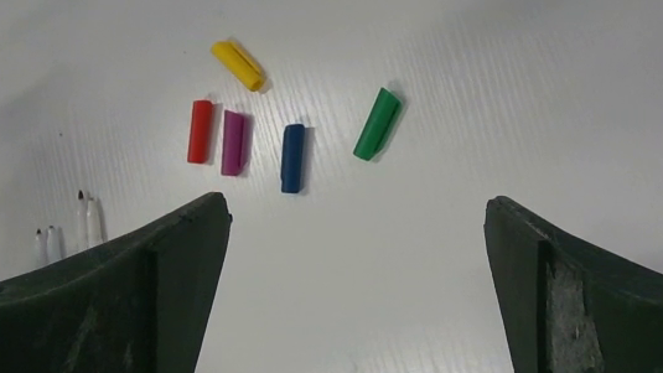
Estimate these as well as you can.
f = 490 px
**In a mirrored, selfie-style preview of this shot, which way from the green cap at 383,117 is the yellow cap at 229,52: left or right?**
Right

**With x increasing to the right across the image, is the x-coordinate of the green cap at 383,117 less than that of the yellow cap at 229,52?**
No

